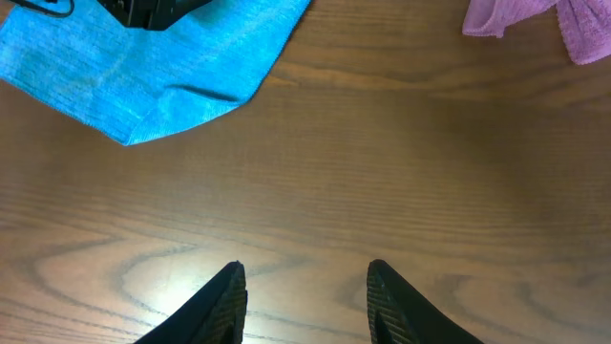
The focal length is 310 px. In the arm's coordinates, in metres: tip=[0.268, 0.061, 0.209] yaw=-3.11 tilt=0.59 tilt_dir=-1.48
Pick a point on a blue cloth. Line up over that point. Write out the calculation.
Blue cloth: pixel (143, 82)
Going straight down, the gripper lands at: (311, 239)
Gap right in the picture ~ -0.183 m
Gap up in the picture ~ 0.166 m
Picture right, in the arm's axes = (cos(yaw), sin(yaw)) = (cos(-3.11), sin(-3.11)) = (-1.000, -0.032)
Picture up, in the arm's axes = (-sin(yaw), cos(yaw)) = (0.032, -1.000)
Move = gap right * picture right + gap up * picture up = -0.183 * (-1.000, -0.032) + 0.166 * (0.032, -1.000) = (0.188, -0.160) m
Goal = tip + move = (0.268, 0.061) + (0.188, -0.160) = (0.456, -0.099) m
Distance to move = sqrt(0.188**2 + (-0.160)**2) = 0.247 m
Lined up to begin with (within 0.02 m)? 0.247 >= 0.02, so no
